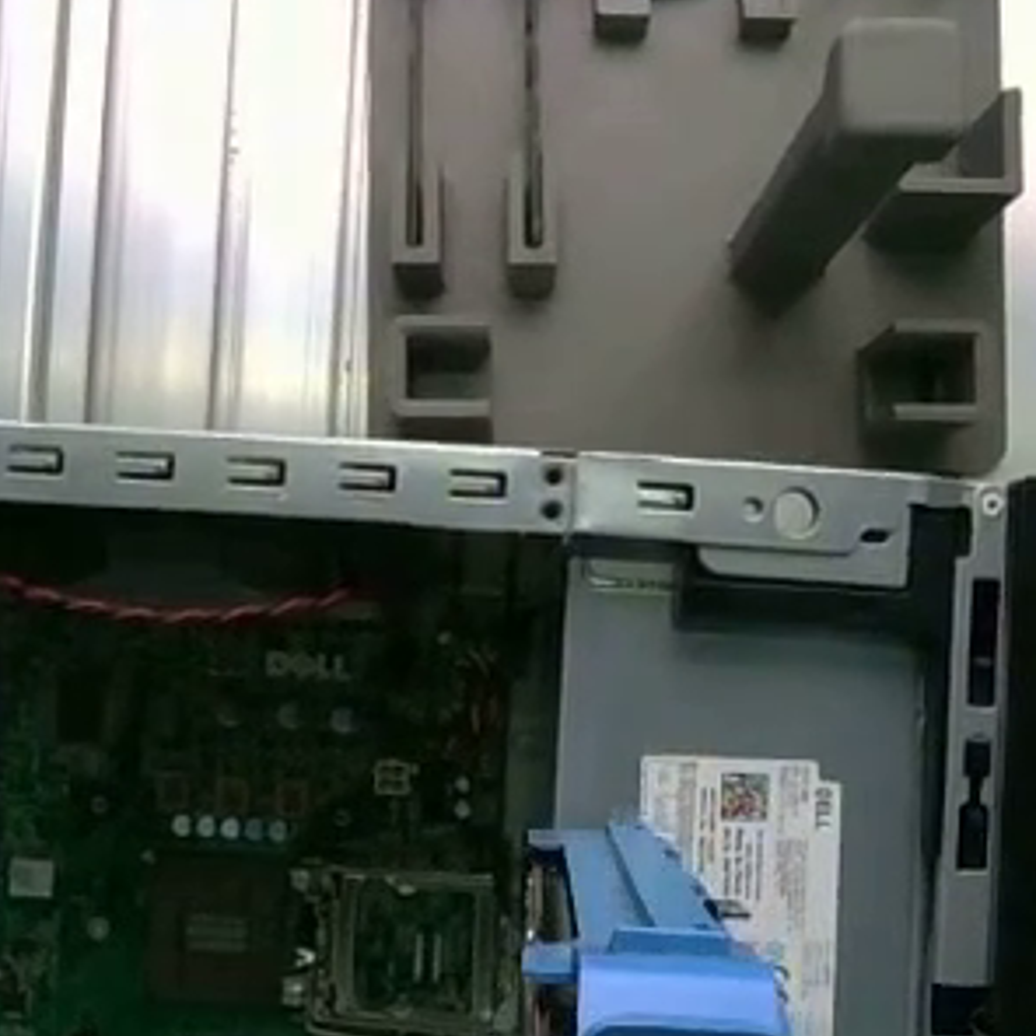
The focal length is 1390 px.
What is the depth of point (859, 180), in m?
0.342
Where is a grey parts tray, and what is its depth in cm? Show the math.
Position in the image: (694, 113)
Edge pixels: (372, 133), (1016, 133)
Size in the image = 1016 − 372 = 644 px
Real size ≈ 19.9 cm
Depth = focal length × real size / size in the image = 1390 × 19.9 / 644 = 43.0 cm
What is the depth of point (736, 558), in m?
0.280
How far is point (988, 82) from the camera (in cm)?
45.4
